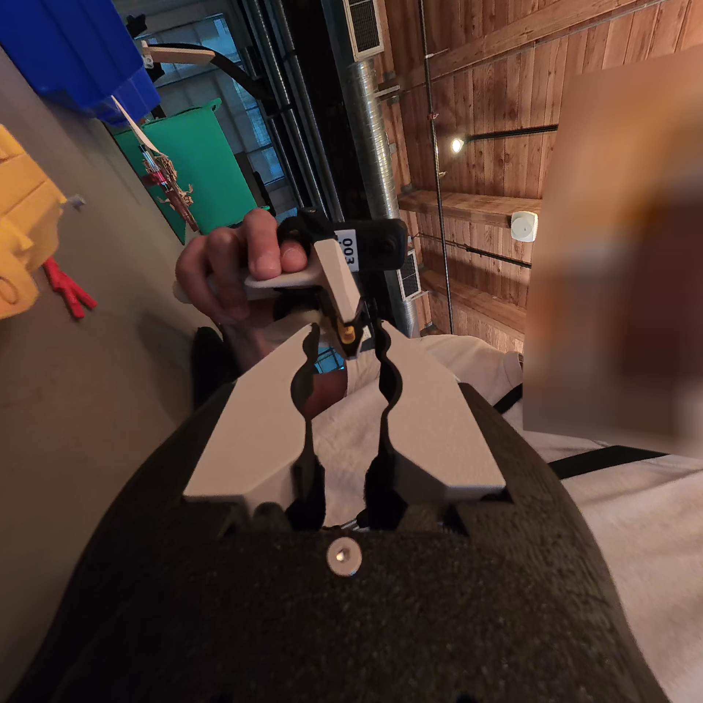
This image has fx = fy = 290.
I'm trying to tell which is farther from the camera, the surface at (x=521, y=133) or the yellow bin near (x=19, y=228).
The surface at (x=521, y=133), it's more distant.

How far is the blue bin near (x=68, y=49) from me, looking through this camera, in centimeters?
I'd estimate 26.8 centimeters.

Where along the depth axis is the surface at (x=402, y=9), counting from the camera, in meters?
It's roughly 3.019 meters from the lens.

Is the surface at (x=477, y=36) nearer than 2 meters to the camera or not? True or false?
false

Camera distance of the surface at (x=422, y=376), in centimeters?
Looks like 9.8 centimeters.

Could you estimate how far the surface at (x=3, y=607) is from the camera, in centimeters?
About 7.5 centimeters from the camera.

